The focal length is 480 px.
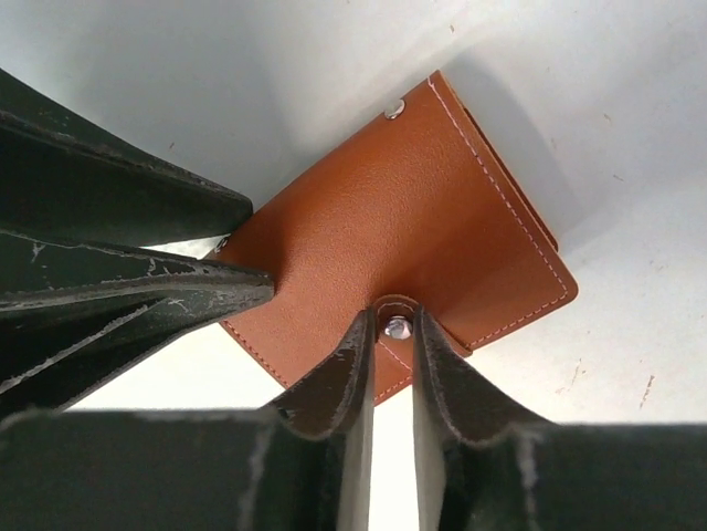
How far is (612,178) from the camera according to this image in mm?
142

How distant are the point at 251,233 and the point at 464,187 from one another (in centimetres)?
6.8

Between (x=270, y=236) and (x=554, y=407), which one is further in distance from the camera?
(x=554, y=407)

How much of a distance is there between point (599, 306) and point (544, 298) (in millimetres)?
37

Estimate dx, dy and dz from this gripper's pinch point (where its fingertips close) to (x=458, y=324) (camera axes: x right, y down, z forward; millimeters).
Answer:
(21, 2, 0)

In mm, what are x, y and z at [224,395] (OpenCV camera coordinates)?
(-54, 55, 209)

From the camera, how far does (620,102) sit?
5.22 inches

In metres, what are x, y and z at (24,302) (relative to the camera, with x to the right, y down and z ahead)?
(-0.061, 0.007, 0.094)

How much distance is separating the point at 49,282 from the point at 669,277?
0.575 feet

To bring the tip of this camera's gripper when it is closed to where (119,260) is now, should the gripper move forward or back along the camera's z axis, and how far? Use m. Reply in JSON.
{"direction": "back", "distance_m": 0.035}

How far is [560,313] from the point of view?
16.5 cm

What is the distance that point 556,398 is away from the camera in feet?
0.594

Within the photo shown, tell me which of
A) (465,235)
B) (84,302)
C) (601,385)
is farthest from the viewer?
(601,385)

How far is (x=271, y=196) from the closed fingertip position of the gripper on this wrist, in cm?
5.9

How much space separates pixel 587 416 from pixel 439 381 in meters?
0.127

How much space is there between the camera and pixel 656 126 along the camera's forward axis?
13.3 cm

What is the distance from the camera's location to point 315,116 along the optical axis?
0.151 metres

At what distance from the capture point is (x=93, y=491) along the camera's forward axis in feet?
0.104

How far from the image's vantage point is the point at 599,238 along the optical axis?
5.94 inches

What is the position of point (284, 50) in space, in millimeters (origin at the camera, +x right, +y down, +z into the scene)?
(-20, -64, 144)

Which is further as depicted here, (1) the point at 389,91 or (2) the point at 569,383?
(2) the point at 569,383

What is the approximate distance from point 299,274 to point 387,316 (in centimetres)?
3.1

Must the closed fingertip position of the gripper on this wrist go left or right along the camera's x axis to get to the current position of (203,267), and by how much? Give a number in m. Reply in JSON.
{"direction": "left", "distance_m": 0.053}

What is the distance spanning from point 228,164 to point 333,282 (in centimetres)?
5.3

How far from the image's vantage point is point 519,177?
0.147 metres

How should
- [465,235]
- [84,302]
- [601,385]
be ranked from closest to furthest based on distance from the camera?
[84,302], [465,235], [601,385]

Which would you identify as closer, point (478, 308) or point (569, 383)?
point (478, 308)
